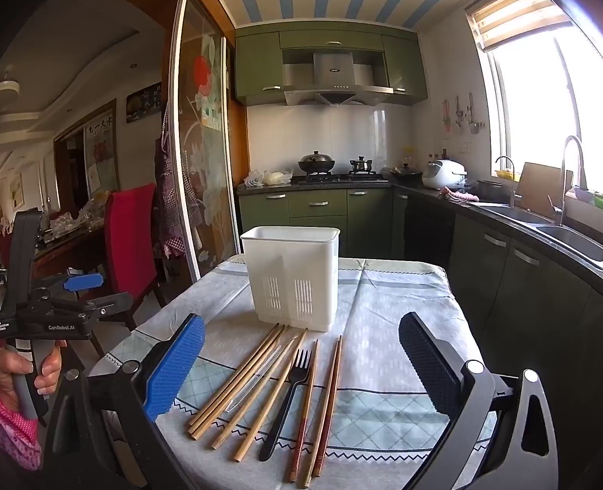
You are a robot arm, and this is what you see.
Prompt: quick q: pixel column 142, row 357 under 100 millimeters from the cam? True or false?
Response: false

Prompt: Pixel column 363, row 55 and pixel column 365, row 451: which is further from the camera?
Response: Pixel column 363, row 55 is more distant.

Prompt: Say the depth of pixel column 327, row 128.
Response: Approximately 2178 millimeters.

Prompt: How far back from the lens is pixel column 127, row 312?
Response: About 928 millimeters.

